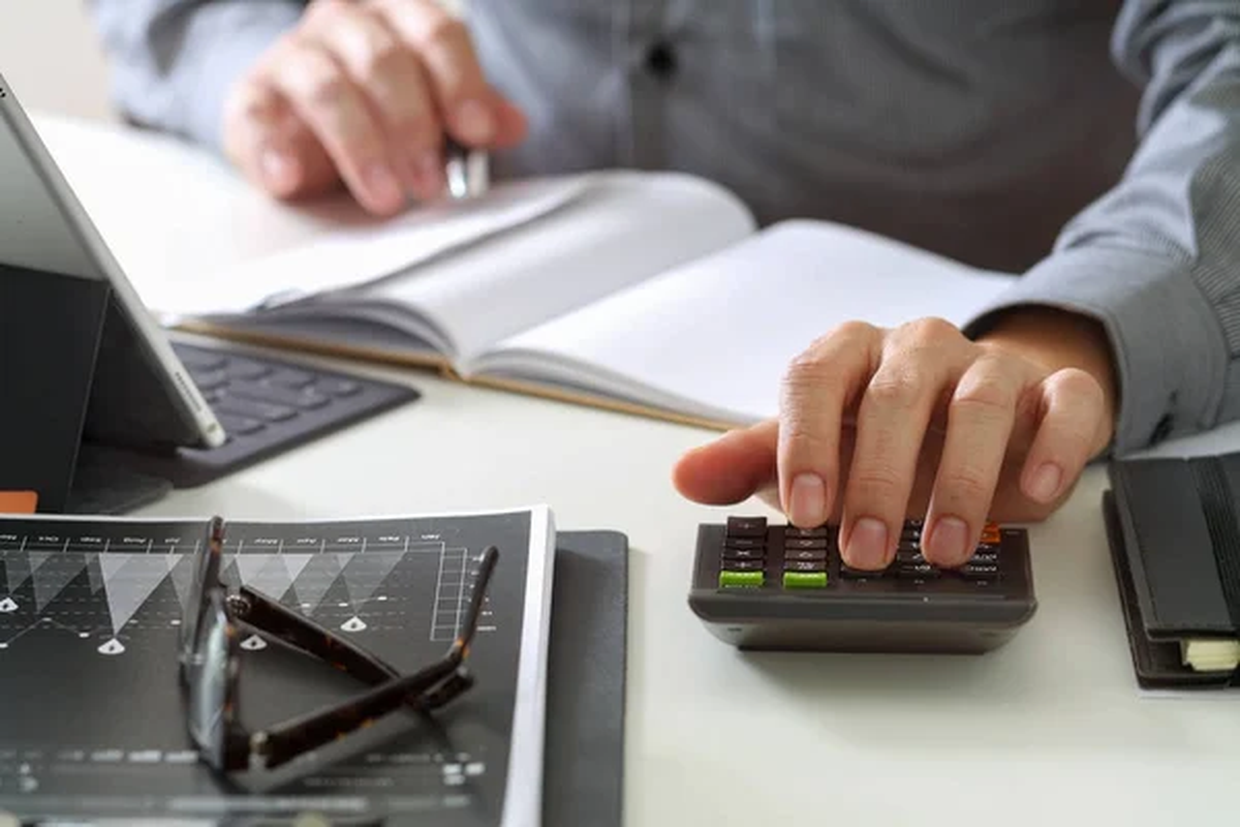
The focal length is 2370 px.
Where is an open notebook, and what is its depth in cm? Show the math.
Location: (575, 296)
Endpoints: (137, 280), (997, 288)
Size in pixels = √((997 − 137)² + (288 − 280)²) = 860 px
Real size ≈ 36.2 cm
Depth = focal length × real size / size in pixels = 2370 × 36.2 / 860 = 99.8 cm
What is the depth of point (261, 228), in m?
1.124
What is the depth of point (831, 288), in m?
1.006
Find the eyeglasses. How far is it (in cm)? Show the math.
Location: (308, 637)
Endpoints: (180, 666), (470, 675)
Size in pixels = √((470 − 180)² + (675 − 666)²) = 290 px
Real size ≈ 8.4 cm
Depth = focal length × real size / size in pixels = 2370 × 8.4 / 290 = 68.6 cm
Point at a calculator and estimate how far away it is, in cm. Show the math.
Location: (850, 600)
Endpoints: (693, 584), (1036, 600)
Size in pixels = √((1036 − 693)² + (600 − 584)²) = 343 px
Real size ≈ 10.6 cm
Depth = focal length × real size / size in pixels = 2370 × 10.6 / 343 = 73.2 cm
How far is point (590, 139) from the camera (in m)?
1.346
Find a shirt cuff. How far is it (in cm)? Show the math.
Location: (1135, 333)
Endpoints: (1050, 257), (1218, 408)
Size in pixels = √((1218 − 1050)² + (408 − 257)²) = 226 px
Real size ≈ 8.4 cm
Depth = focal length × real size / size in pixels = 2370 × 8.4 / 226 = 88.1 cm
